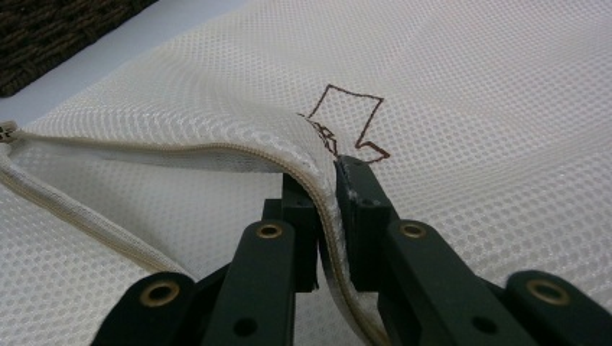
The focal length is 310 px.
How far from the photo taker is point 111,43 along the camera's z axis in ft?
0.881

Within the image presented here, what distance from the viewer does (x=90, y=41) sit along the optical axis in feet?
0.876

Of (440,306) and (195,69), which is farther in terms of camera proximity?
(195,69)

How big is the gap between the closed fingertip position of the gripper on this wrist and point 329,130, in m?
0.072

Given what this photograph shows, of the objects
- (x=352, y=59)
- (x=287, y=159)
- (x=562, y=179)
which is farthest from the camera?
(x=352, y=59)

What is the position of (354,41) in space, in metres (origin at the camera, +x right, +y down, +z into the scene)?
(0.035, -0.094, 0.224)

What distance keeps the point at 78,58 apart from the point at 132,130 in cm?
18.8

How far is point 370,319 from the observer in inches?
3.22

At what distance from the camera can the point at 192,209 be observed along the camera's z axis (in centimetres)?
13.7

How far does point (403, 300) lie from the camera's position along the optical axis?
2.52 inches

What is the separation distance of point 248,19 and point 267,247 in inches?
9.07

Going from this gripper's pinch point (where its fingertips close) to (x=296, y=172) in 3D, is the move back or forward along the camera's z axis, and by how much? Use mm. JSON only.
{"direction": "back", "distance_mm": 22}

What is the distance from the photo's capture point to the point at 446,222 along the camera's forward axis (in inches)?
4.34

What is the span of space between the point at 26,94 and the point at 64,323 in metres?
0.217

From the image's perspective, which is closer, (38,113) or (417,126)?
(417,126)

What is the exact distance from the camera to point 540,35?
0.686ft

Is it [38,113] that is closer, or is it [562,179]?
[562,179]

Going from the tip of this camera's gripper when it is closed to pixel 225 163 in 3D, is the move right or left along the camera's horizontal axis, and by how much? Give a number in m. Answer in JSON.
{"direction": "left", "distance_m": 0.043}

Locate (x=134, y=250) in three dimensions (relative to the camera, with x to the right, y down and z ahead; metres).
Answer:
(-0.063, 0.029, 0.116)

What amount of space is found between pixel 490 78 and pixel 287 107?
0.126 metres

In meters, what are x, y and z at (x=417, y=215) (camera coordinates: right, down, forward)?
(0.042, 0.016, 0.116)

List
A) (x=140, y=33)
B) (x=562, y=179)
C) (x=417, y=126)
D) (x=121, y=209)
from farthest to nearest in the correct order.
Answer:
(x=140, y=33)
(x=417, y=126)
(x=121, y=209)
(x=562, y=179)

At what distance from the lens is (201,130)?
0.116 m

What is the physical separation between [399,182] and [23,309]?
148 millimetres

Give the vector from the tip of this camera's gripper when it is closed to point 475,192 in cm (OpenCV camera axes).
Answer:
(5.8, 0.1, 1.1)

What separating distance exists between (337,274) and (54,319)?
0.306ft

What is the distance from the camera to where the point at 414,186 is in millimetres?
139
